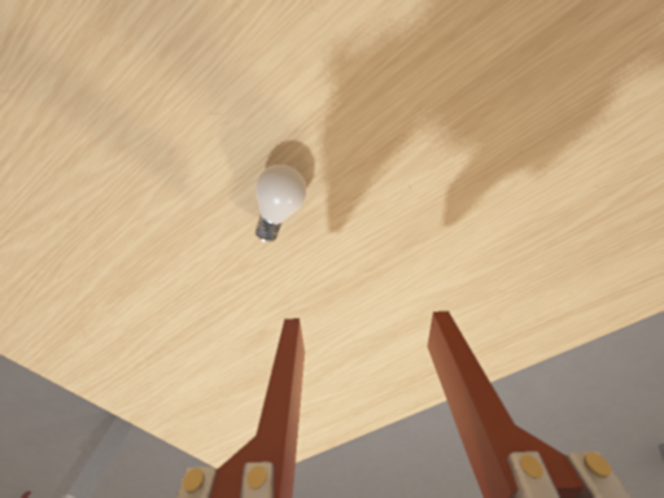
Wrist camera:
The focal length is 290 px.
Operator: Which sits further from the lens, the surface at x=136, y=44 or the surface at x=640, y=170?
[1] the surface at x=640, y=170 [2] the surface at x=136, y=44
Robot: 1
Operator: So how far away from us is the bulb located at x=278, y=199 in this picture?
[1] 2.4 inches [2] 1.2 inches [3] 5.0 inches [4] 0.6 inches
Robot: 3
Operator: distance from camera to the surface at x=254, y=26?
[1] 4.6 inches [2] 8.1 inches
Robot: 1
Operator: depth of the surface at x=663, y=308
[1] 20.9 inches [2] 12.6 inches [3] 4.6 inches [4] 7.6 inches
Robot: 4
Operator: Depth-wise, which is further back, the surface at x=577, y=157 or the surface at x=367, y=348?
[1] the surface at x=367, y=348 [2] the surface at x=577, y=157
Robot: 1
